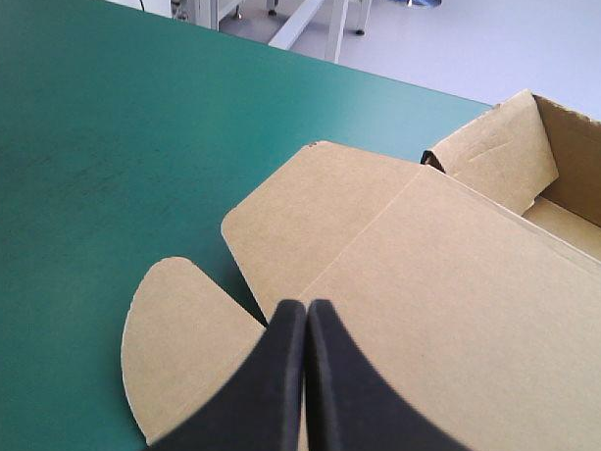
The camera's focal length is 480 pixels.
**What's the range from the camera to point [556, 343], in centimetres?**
Somewhere near 30.7 centimetres.

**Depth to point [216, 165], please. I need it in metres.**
Point [216, 165] sits about 0.508 metres away.

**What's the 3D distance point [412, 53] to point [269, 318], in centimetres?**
Estimated: 213.1 centimetres.

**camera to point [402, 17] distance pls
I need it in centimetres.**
249.3 centimetres or so.

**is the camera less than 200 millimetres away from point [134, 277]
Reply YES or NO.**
NO

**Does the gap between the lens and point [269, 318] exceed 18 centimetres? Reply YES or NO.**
YES

